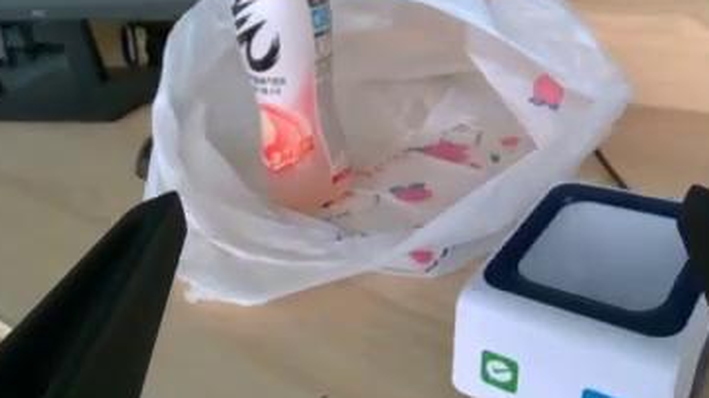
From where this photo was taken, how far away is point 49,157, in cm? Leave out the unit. 68.7
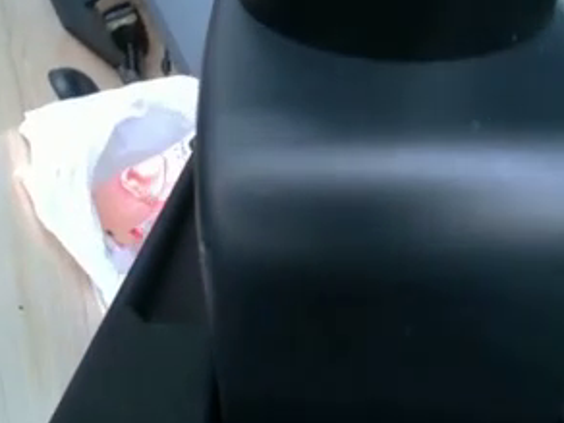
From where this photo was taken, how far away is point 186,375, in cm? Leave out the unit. 7.6
